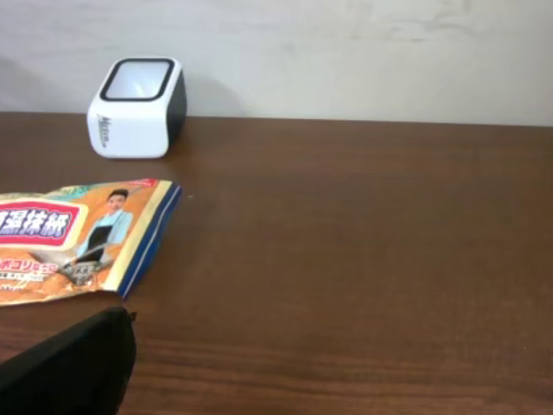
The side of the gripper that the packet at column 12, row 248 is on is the left.
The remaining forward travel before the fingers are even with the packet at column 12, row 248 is eight inches.
